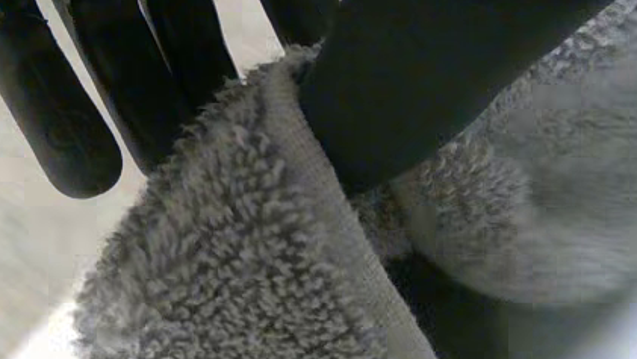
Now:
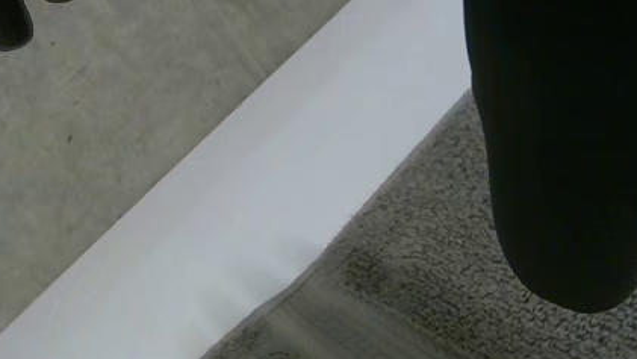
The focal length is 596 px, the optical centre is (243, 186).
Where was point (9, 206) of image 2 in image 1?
out of view
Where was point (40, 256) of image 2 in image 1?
out of view
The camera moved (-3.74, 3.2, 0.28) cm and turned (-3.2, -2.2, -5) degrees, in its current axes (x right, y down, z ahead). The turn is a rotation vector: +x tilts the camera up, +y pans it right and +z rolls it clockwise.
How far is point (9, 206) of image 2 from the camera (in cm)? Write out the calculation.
In image 1: out of view, so can't triangulate
Depth ≈ 61.1 cm
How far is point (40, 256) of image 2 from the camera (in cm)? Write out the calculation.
In image 1: out of view, so can't triangulate
Depth ≈ 62.9 cm
